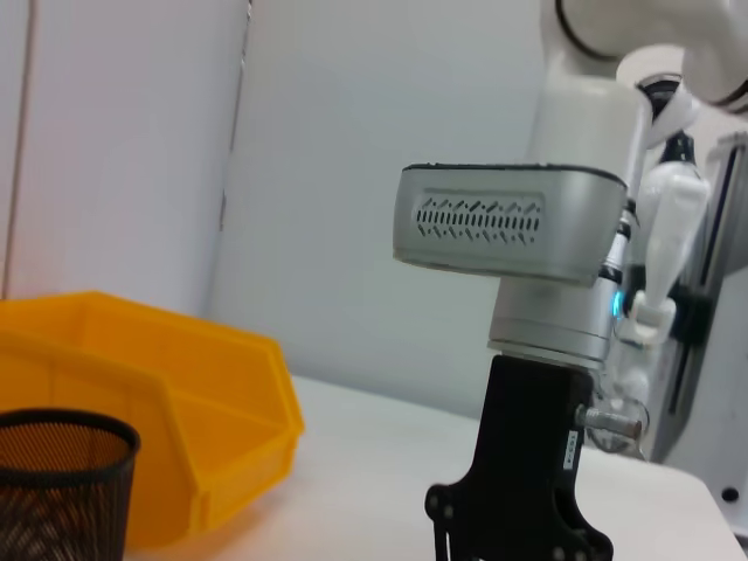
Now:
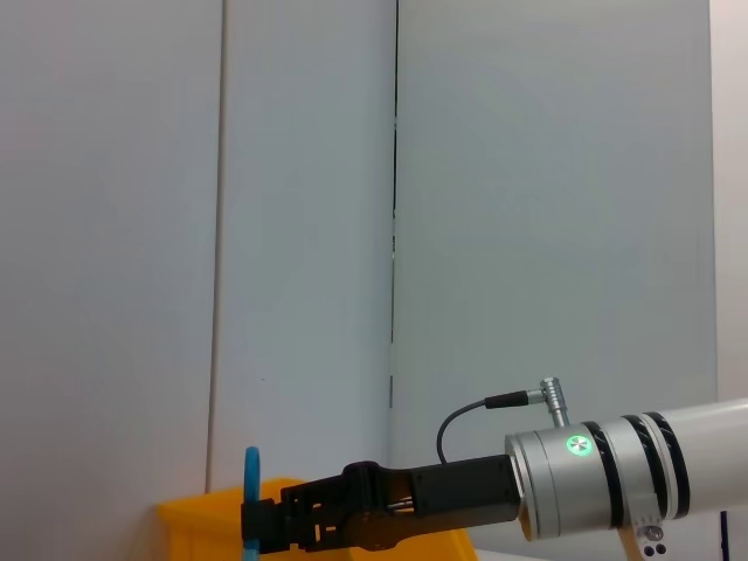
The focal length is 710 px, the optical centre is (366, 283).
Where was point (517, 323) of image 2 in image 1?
[363, 161]
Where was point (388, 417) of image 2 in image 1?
[216, 237]
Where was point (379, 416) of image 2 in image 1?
[206, 235]
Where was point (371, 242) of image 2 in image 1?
[221, 42]
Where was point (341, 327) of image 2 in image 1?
[177, 135]
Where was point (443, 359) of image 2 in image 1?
[282, 186]
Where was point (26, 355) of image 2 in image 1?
out of view
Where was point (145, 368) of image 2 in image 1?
out of view
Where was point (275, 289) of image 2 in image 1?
[102, 78]
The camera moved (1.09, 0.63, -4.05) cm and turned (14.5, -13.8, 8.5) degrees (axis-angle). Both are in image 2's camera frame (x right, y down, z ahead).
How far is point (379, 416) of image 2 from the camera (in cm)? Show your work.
In image 1: (206, 235)
Lens distortion: small
Corrected for the turn = (206, 235) rotated by (-14.5, 13.8, -8.5) degrees = (387, 427)
Disparity in y = 427 - 416 = 11 px
Pixels from centre = 427 - 283 = 144 px
Depth = (focal length * move down - pixels from centre * move ahead) / disparity = (710 * 0.63 - 144 * (-4.05)) / 11 = (447.3 - (-583.2)) / 11 = 1030.5 / 11 = 93.7 cm
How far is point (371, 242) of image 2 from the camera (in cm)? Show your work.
In image 1: (221, 42)
Lens distortion: small
Corrected for the turn = (221, 42) rotated by (-14.5, 13.8, -8.5) degrees = (378, 243)
Disparity in x = 378 - 371 = 7 px, too small to triangulate
Depth by eye: about 91.1 cm
